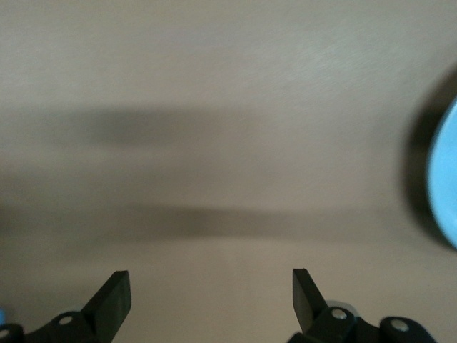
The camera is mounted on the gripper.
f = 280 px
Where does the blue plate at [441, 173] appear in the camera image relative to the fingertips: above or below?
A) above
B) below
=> A) above
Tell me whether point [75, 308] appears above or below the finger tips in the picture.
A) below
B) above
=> A) below
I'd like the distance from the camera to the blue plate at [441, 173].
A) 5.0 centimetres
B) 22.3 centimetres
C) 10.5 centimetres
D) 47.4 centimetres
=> B) 22.3 centimetres
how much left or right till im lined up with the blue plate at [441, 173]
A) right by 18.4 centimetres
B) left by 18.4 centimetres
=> A) right by 18.4 centimetres
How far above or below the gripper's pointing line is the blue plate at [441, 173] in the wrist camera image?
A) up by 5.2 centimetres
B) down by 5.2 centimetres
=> A) up by 5.2 centimetres
